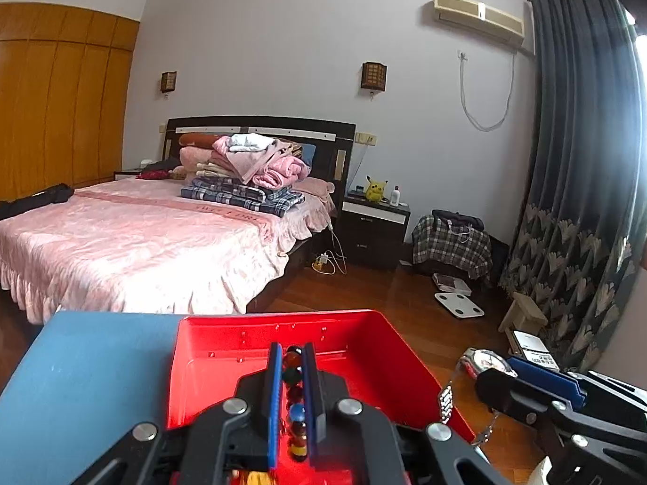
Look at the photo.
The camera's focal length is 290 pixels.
How broad is the dark nightstand near [369, 231]?
a. 49.3 cm
b. 7.7 cm
c. 26.6 cm
d. 14.3 cm
a
Let me know the depth of the red tray.
a. 23.8 cm
b. 37.4 cm
c. 15.2 cm
d. 9.7 cm
b
Please report the distance between the lens and the dark nightstand near [369, 231].
a. 127.6 cm
b. 193.9 cm
b
